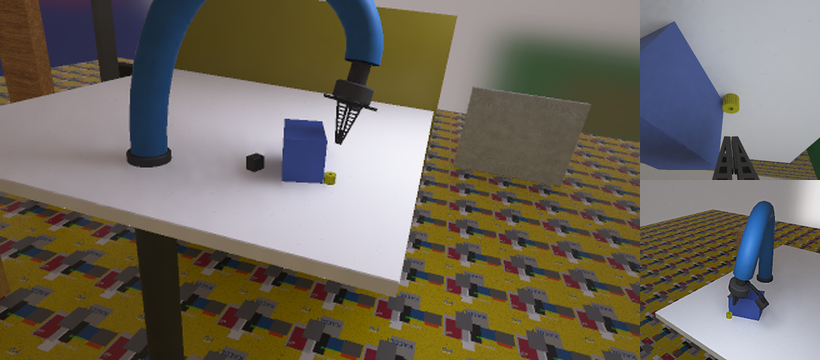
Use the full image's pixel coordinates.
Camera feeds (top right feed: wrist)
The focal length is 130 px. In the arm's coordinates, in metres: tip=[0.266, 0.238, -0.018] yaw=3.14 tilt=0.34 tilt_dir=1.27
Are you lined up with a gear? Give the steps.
Gear: at (731, 102)
Where the gripper would land: (732, 84)
Offset right in the image ≈ 0.000 m
Offset up in the image ≈ -0.018 m
Image right, in the arm's axes = (cos(yaw), sin(yaw)) = (cos(3.14), sin(3.14)) = (-1.000, 0.002)
Image up, in the arm's axes = (-sin(yaw), cos(yaw)) = (-0.002, -1.000)
Move = offset right * image right + offset up * image up = 0.000 * (-1.000, 0.002) + (-0.018) * (-0.002, -1.000) = (0.000, 0.018) m
Target = tip + move = (0.266, 0.238) + (0.000, 0.018) = (0.266, 0.256) m
Distance to move = sqrt(0.000^2 + 0.018^2) = 0.018 m
Lined up (within 0.02 m)? 0.018 < 0.02, so yes
